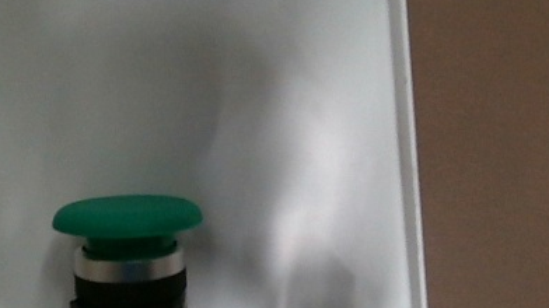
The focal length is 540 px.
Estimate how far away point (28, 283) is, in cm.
17.7
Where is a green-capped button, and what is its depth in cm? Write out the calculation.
Position in the image: (135, 226)
Opposite edges: (53, 227), (192, 227)
Size in pixels = 192 - 53 = 139 px
Real size ~ 3.7 cm
Depth = focal length * real size / size in pixels = 540 * 3.7 / 139 = 14.4 cm
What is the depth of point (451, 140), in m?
0.198
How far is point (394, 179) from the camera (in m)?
0.182
